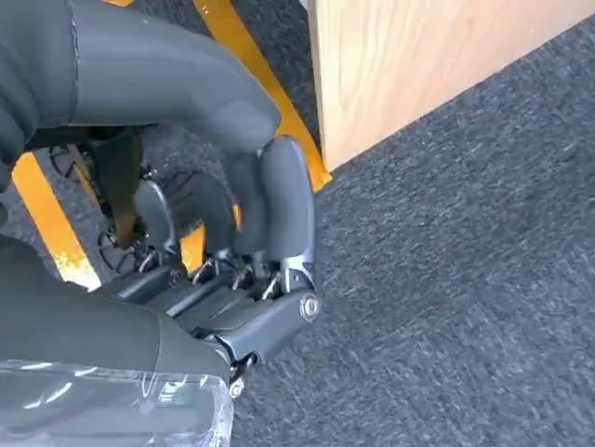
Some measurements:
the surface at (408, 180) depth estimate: 29.4 inches
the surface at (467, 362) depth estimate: 27.8 inches
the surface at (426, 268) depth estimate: 28.7 inches
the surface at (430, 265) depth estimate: 28.7 inches
